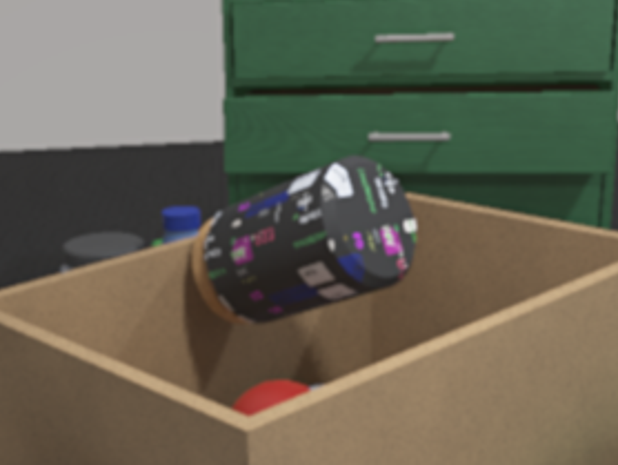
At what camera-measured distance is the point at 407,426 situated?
0.582 metres

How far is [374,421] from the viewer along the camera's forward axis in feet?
1.841

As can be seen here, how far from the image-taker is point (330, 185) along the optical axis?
69.8cm

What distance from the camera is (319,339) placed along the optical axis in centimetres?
90.5

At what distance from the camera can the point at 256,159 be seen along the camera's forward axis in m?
2.253

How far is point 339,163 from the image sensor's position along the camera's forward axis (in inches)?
28.01

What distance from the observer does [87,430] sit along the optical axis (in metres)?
0.593

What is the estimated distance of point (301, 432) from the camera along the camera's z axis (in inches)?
20.58

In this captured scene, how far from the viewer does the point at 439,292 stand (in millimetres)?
893
